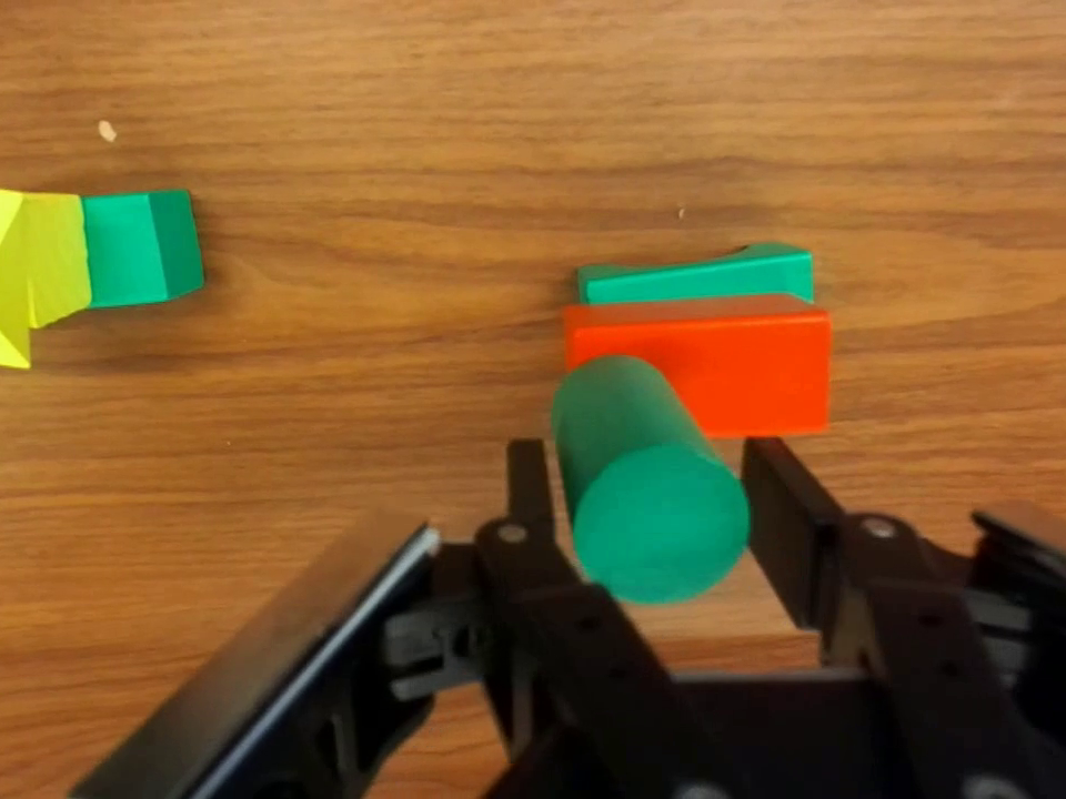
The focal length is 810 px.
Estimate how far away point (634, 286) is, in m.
0.217
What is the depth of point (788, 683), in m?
0.092
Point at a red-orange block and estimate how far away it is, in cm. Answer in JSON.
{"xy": [754, 376], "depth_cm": 18.9}
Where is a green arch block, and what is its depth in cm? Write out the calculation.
Location: (721, 279)
Edges: (576, 274), (813, 273)
Apparent span = √((813 − 576)² + (274 − 273)²) = 237 px
Real span ≈ 6.3 cm
Distance = focal length × real span / apparent span = 810 × 6.3 / 237 = 21.5 cm
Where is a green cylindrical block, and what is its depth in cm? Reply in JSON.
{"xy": [661, 523], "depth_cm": 14.3}
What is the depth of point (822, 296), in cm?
24.5
